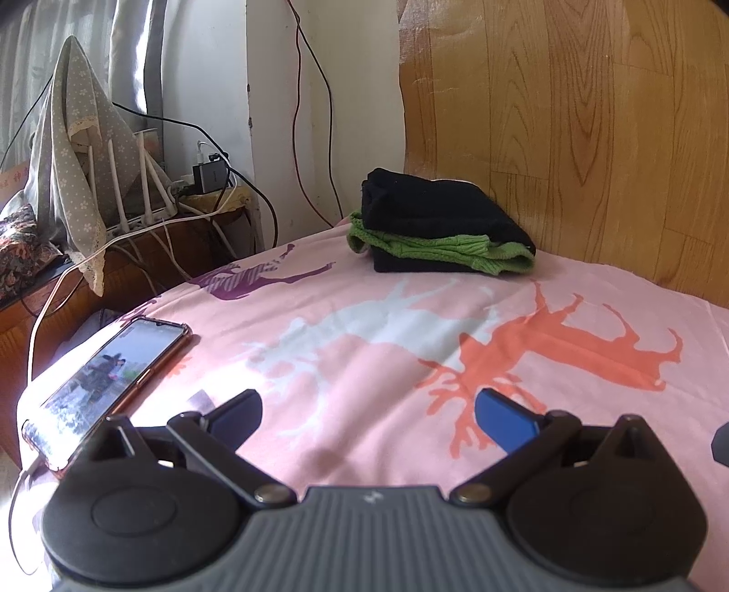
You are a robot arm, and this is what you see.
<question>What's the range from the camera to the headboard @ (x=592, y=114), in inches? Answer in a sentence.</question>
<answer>Looking through the camera, the headboard @ (x=592, y=114) is about 12.2 in away.</answer>
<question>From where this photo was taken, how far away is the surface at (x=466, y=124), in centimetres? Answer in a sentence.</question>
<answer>From where the picture was taken, the surface at (x=466, y=124) is about 42.6 cm away.</answer>
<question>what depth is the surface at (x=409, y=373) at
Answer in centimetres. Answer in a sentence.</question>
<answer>In this image, the depth of the surface at (x=409, y=373) is roughly 20.4 cm.</answer>
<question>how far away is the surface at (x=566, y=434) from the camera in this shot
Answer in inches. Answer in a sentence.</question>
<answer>The surface at (x=566, y=434) has a depth from the camera of 3.1 in.</answer>
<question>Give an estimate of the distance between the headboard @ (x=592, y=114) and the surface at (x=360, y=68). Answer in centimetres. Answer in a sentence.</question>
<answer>The Euclidean distance from the headboard @ (x=592, y=114) to the surface at (x=360, y=68) measures 38.3 cm.</answer>
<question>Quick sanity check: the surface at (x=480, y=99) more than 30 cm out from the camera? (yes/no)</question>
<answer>Yes.</answer>
